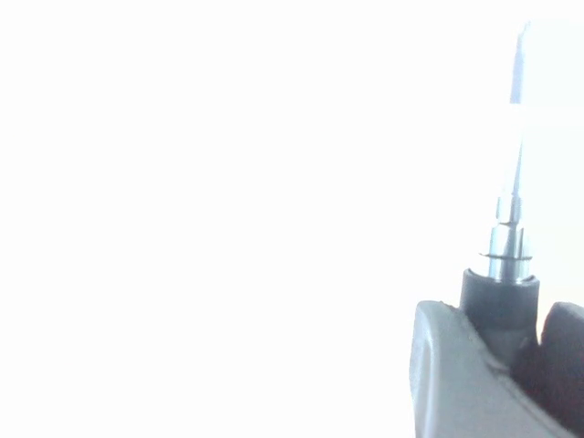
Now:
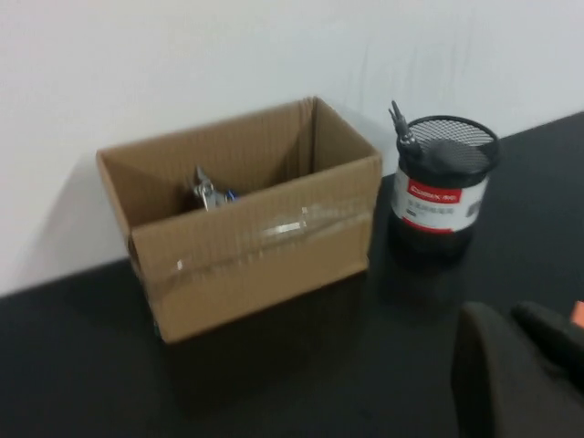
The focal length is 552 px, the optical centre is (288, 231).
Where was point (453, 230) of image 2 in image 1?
out of view
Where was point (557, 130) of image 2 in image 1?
out of view
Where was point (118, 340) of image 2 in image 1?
out of view
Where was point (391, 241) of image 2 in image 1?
out of view
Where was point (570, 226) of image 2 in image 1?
out of view
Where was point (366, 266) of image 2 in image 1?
out of view
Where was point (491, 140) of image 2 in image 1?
out of view
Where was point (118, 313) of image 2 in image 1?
out of view
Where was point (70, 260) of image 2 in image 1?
out of view
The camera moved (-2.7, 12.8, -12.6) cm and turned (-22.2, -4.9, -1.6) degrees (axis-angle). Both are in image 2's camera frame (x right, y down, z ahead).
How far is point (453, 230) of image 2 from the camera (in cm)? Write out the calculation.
Match in image 1: out of view, so can't triangulate
Depth ~ 53.1 cm
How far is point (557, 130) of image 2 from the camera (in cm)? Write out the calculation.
Match in image 1: out of view, so can't triangulate
Depth ~ 70.8 cm
